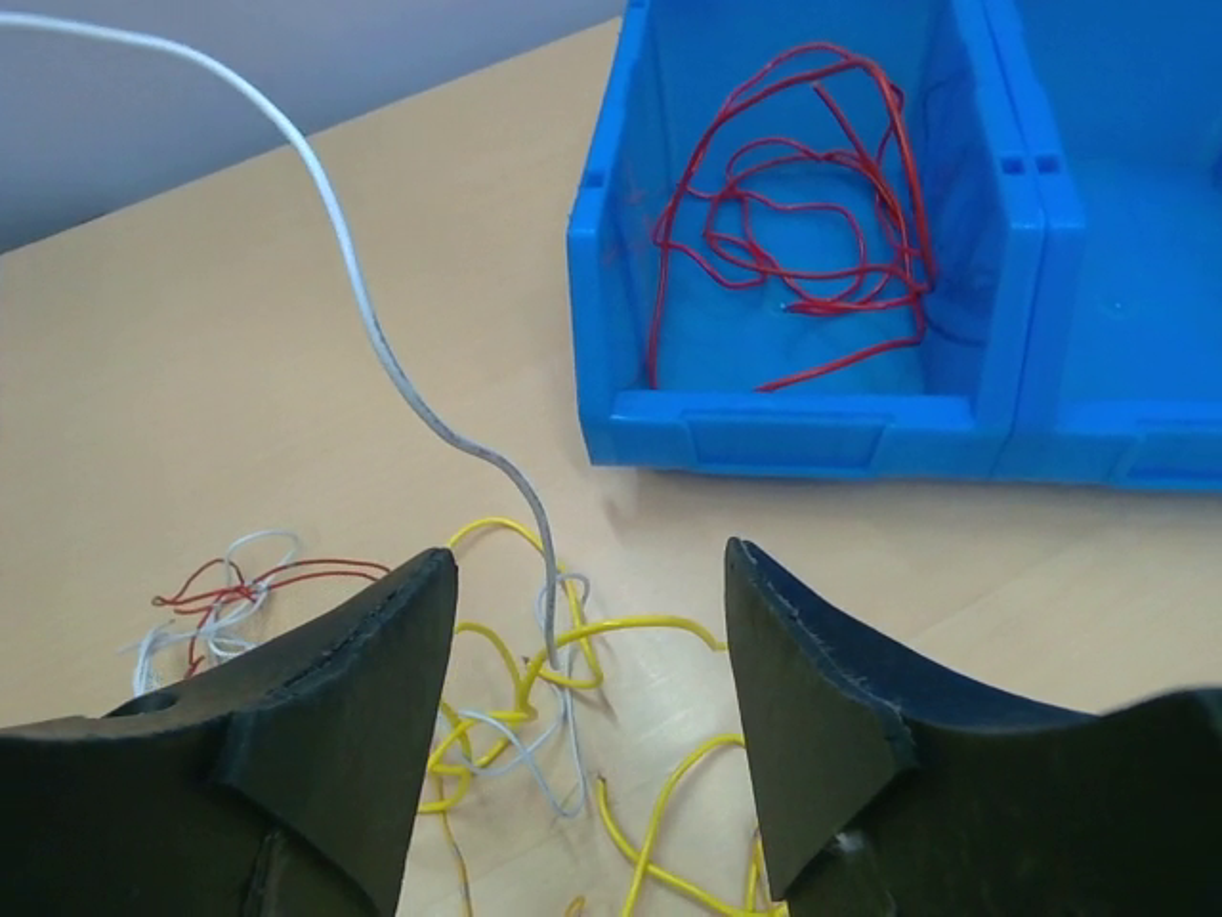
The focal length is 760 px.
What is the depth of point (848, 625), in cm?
9.9
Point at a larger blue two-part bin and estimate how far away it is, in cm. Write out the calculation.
Position in the image: (919, 411)
Opposite edges: (568, 238), (1041, 238)
Span in pixels = 1041 - 568 = 473 px
True span ~ 14.8 cm
Depth = focal length * true span / span in pixels = 760 * 14.8 / 473 = 23.8 cm
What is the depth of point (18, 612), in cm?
33.6
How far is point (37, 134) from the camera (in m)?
0.517
